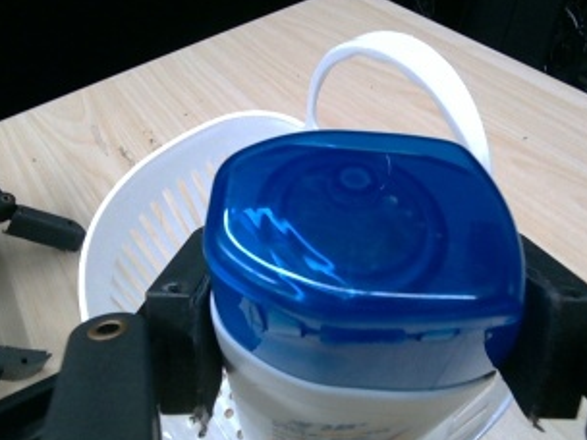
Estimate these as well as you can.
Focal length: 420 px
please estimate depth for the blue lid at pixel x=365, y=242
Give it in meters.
About 0.065 meters from the camera.
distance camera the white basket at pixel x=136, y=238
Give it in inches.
About 7.1 inches.
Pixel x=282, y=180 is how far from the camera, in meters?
The camera is 0.071 meters from pixel x=282, y=180.
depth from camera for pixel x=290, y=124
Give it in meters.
Roughly 0.186 meters from the viewpoint.
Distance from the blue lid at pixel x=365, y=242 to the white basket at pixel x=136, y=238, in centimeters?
14.0 centimeters
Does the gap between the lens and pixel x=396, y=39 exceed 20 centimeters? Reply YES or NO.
NO.
